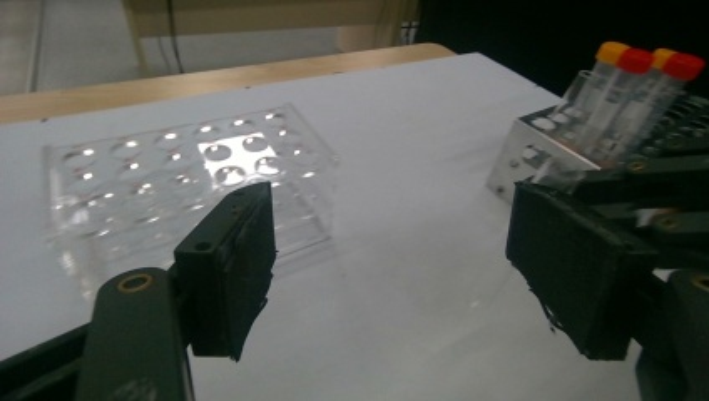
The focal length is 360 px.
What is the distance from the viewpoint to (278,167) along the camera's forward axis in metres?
0.22

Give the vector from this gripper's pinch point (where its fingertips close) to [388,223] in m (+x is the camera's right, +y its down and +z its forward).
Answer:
(0.018, 0.016, 0.185)

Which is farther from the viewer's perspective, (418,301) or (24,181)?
(24,181)

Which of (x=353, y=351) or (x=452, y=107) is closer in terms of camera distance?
(x=353, y=351)

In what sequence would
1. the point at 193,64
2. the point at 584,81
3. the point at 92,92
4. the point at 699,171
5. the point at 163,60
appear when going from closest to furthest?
the point at 699,171
the point at 584,81
the point at 92,92
the point at 163,60
the point at 193,64

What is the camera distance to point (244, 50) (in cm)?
215.7

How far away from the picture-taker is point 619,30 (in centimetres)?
84.0

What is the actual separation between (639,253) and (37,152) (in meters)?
0.41

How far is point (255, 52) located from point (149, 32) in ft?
2.86

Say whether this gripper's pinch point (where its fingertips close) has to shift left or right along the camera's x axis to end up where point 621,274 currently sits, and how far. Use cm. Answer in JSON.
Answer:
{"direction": "right", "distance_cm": 3.9}

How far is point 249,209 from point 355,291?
0.565 ft

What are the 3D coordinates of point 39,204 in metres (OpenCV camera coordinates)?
(-0.235, 0.003, 0.268)

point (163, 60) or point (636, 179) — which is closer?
point (636, 179)

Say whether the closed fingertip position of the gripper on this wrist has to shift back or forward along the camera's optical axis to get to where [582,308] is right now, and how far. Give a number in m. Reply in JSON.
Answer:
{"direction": "back", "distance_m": 0.038}

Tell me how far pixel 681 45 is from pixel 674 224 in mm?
907

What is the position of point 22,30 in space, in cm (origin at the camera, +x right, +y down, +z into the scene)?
(-186.8, -95.7, 203.7)

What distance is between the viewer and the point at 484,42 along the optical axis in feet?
3.98

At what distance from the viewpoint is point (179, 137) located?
231 mm

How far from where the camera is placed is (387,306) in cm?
24.0

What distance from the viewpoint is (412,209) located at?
31.1 cm

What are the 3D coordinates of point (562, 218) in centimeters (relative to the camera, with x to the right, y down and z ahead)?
(4.8, 0.4, 8.3)

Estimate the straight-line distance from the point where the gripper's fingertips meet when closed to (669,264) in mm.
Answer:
98

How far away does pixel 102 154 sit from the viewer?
0.21 m

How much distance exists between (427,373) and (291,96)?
0.34 meters

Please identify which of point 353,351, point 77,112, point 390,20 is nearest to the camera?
point 353,351

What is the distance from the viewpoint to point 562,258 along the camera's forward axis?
8.2 cm

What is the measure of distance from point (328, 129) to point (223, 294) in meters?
0.33
